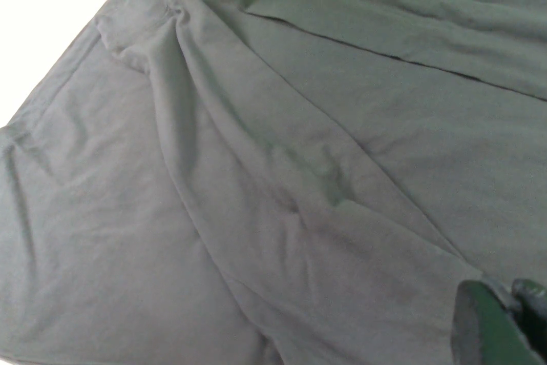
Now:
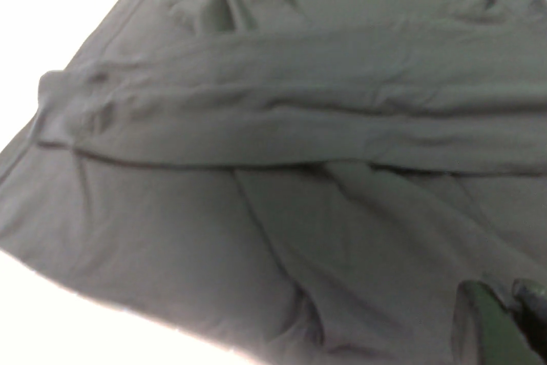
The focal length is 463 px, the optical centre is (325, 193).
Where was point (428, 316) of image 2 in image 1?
[402, 352]
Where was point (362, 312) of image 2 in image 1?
[331, 355]
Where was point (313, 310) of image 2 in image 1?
[278, 357]
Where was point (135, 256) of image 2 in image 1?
[83, 314]
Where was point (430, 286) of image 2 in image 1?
[401, 320]
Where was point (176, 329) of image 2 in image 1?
out of view
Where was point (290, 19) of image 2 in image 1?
[241, 60]
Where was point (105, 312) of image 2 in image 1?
out of view
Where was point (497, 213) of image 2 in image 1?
[462, 236]
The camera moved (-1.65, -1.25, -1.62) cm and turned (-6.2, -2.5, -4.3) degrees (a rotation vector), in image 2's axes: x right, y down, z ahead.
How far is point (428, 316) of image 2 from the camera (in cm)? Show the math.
Match in image 1: (402, 352)
Lens distortion: small
Without the rotation = (402, 352) rotated by (6.2, 2.5, 4.3) degrees = (410, 305)
Parallax in x = 410 − 428 = -18 px
Pixels from centre = 410 − 325 = 85 px
Depth = (focal length × move right − pixels from centre × move ahead) / parallax = (463 × (-1.65) − 85 × (-1.62)) / (-18) = (-763.95 − (-137.7)) / (-18) = -626.25 / (-18) = 34.8 cm
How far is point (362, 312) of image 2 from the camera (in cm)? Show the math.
Match in image 1: (331, 355)
Lens distortion: small
Without the rotation = (331, 355) rotated by (6.2, 2.5, 4.3) degrees = (341, 302)
Parallax in x = 341 − 362 = -21 px
Pixels from centre = 341 − 325 = 16 px
Depth = (focal length × move right − pixels from centre × move ahead) / parallax = (463 × (-1.65) − 16 × (-1.62)) / (-21) = (-763.95 − (-25.92)) / (-21) = -738.03 / (-21) = 35.1 cm
